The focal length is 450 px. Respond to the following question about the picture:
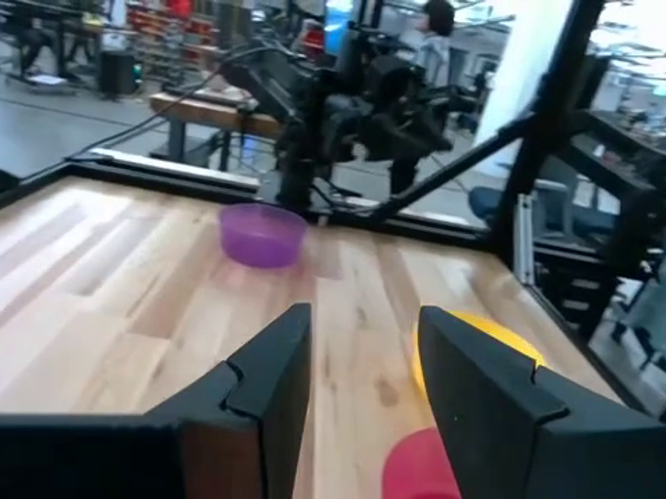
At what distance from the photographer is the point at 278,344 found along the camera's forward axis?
8.2 centimetres

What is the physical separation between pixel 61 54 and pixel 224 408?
18.455ft

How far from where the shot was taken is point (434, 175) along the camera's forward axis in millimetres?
781

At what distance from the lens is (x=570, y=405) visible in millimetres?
61

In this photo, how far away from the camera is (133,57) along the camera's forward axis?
444.1cm

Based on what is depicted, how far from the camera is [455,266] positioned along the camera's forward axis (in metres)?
0.731

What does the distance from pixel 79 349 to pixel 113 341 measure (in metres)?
0.027

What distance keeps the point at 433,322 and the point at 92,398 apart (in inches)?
12.69

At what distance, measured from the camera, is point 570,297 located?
0.848 meters

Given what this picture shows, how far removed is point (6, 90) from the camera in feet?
13.496

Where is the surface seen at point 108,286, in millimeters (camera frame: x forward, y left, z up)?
(468, 237, -39)

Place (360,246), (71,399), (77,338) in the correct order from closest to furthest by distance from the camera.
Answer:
(71,399), (77,338), (360,246)

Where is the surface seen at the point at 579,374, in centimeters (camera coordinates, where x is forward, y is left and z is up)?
(49.8, -27.2, -13.9)

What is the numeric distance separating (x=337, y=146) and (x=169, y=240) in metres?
0.258

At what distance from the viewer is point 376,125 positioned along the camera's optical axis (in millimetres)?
563

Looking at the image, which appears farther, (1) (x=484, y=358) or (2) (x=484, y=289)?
(2) (x=484, y=289)

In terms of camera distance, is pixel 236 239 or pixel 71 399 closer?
pixel 71 399
